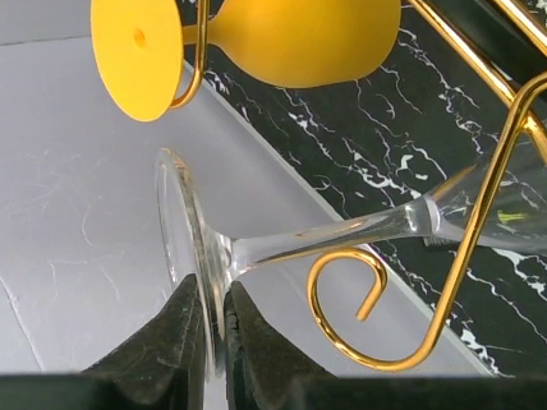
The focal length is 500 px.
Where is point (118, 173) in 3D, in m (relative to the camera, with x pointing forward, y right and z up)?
(0.499, -0.158, 0.032)

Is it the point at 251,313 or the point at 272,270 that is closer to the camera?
the point at 251,313

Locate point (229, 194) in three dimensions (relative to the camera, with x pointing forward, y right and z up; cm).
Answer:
(55.0, -4.9, 1.1)

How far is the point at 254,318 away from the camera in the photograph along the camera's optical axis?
11.0 cm

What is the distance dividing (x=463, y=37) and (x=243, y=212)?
40.3cm

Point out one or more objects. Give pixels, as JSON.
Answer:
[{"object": "yellow glass", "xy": [302, 21]}, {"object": "clear wine glass", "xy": [334, 243]}, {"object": "wine glass rack", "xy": [476, 226]}]

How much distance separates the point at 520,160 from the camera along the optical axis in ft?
0.539

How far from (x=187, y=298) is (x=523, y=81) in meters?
0.110

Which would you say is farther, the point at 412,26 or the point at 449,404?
the point at 412,26

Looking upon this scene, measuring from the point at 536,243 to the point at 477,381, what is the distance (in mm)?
148

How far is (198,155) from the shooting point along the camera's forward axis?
57.1 cm

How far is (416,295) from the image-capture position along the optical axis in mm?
519

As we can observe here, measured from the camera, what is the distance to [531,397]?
0.114ft

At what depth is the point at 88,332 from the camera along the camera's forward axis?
0.376m

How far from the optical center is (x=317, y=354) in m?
0.462

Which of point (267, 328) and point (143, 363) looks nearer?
point (143, 363)

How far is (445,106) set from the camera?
44.4 centimetres

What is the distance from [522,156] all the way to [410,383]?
149 mm
